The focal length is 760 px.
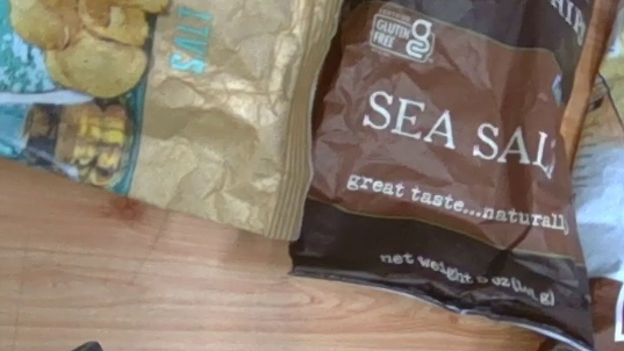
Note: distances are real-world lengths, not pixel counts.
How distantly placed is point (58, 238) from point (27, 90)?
7.7 centimetres

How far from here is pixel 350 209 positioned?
352 mm

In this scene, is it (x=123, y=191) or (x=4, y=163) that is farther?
(x=4, y=163)

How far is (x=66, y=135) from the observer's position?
0.267 metres

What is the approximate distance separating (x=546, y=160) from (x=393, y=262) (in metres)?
0.099

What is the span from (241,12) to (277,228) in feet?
0.276

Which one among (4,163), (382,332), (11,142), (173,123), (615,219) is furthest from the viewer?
(615,219)

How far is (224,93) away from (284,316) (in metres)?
0.123

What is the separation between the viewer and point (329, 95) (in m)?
0.354

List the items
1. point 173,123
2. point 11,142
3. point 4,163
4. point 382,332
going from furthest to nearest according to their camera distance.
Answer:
point 382,332 → point 4,163 → point 173,123 → point 11,142

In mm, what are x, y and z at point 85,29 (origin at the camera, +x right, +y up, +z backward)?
(-83, 53, -287)

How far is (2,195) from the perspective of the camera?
12.43 inches

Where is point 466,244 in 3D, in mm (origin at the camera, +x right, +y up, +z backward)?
(74, -34, -359)

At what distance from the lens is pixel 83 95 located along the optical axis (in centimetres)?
27.8

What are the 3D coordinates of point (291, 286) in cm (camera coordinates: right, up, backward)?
(-1.0, -5.5, -36.7)

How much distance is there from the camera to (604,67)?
0.453 m

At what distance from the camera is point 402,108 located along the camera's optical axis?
0.363 meters

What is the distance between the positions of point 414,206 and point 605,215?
12.8 cm

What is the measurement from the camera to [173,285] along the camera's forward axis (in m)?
0.342

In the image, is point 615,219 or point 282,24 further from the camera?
point 615,219

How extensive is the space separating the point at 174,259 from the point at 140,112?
0.086m

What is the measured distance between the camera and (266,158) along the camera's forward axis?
11.66 inches
